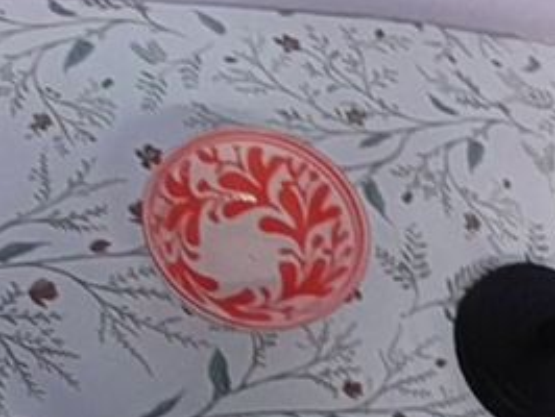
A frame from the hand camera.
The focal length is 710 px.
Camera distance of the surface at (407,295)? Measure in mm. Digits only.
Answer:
417
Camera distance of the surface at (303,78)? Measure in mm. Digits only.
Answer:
490
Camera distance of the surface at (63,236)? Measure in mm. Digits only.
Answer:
381
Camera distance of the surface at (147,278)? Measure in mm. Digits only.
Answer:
381
